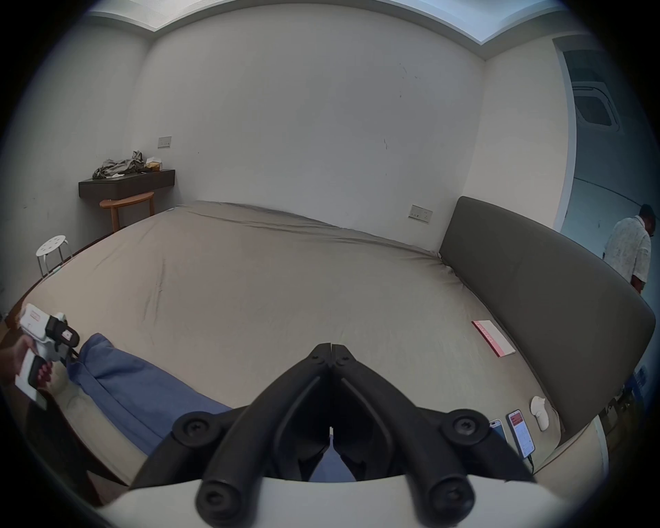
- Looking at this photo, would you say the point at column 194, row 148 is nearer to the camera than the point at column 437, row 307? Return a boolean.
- false
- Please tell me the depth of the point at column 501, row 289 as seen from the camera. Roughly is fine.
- Depth: 0.72 m.
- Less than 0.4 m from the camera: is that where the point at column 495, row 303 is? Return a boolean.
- false
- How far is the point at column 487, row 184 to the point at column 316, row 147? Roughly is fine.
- It's about 1.17 m.
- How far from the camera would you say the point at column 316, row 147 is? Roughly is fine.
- About 1.14 m from the camera.
